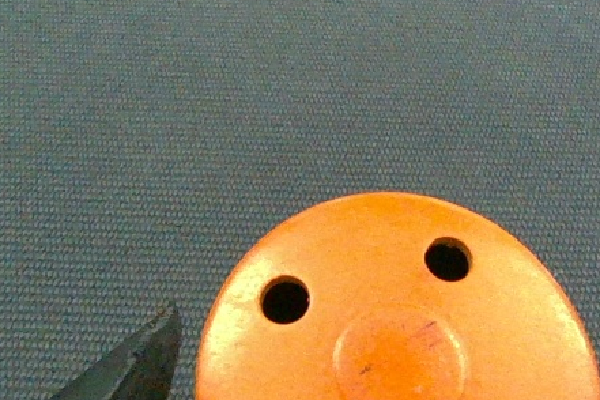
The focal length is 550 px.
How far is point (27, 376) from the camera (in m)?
0.13
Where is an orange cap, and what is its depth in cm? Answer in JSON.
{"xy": [399, 368], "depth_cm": 7.2}
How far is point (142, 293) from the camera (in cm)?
14.3
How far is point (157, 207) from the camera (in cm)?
15.6
